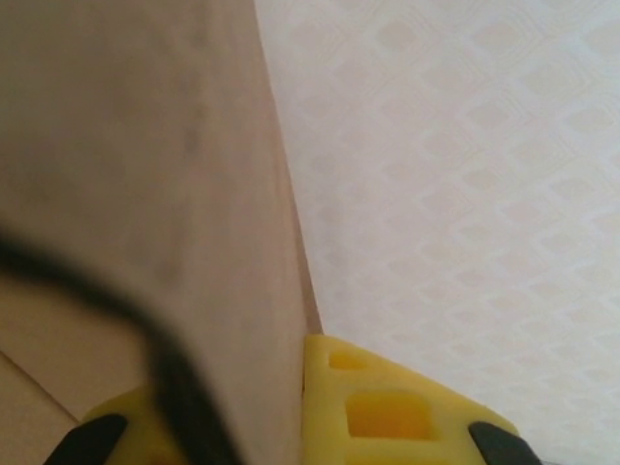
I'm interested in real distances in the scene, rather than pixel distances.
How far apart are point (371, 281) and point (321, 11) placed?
305 millimetres

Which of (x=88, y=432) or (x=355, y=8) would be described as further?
(x=355, y=8)

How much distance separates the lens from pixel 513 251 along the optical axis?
493mm

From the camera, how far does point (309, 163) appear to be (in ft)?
1.62

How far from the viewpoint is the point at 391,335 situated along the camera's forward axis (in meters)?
0.65

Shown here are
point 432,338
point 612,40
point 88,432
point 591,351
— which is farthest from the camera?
point 432,338

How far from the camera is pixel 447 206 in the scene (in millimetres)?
479

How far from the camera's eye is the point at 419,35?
376 mm

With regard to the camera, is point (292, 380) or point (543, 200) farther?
point (543, 200)

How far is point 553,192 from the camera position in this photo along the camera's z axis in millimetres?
436

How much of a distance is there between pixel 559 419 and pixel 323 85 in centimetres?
51.7

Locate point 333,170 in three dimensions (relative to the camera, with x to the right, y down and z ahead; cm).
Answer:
(2.2, -5.9, 49.2)

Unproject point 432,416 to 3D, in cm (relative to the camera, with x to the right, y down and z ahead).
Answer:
(1.6, 2.3, 6.8)

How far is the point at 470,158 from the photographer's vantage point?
1.429ft

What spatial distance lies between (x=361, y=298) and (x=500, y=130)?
0.27 metres

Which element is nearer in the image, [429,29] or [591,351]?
[429,29]

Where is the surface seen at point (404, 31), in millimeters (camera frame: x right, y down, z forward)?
(70, -149, 377)

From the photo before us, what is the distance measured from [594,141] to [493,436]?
15.45 inches

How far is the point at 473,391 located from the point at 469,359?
0.228 ft

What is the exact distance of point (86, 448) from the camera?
0.06 meters

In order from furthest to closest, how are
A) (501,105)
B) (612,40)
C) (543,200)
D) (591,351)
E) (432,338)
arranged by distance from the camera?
(432,338), (591,351), (543,200), (501,105), (612,40)

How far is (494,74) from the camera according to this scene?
0.38m

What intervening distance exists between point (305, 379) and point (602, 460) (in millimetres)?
780
